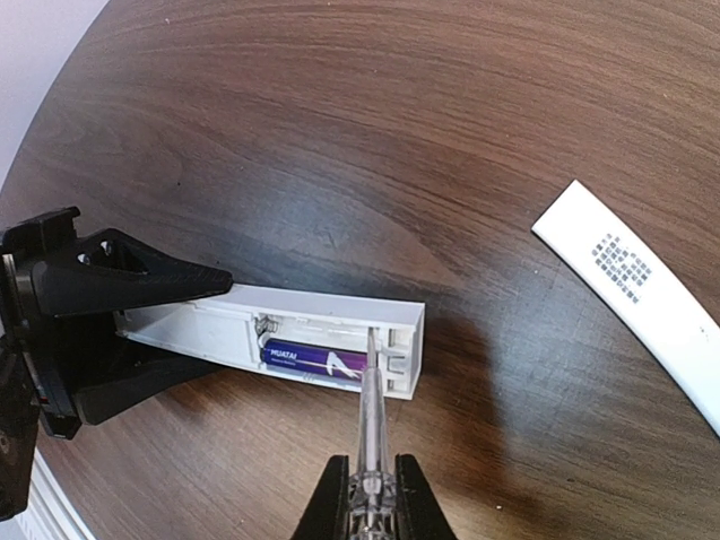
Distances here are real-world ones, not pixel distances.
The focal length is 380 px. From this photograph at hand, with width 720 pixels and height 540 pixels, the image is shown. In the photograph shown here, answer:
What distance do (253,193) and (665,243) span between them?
0.638 ft

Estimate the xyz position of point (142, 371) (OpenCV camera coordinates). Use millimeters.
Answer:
(-92, 43, 141)

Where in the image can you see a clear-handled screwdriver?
(369, 417)

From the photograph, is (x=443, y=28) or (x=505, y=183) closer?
(x=505, y=183)

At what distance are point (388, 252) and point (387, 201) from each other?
23 millimetres

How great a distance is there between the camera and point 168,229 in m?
0.210

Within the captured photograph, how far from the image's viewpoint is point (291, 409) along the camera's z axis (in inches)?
6.27

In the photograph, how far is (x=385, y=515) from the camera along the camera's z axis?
0.210 feet

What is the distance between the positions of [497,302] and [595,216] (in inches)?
2.04

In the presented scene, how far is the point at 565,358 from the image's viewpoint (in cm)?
12.7

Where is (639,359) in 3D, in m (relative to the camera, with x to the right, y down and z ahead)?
(0.106, 0.034, 0.116)

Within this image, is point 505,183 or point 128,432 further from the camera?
point 128,432

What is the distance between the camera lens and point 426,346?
146mm

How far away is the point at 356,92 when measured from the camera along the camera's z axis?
18.5cm

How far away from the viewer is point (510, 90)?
0.157 m

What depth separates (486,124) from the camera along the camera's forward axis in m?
0.158

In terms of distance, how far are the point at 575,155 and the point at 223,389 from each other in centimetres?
19.4

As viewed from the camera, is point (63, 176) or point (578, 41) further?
point (63, 176)
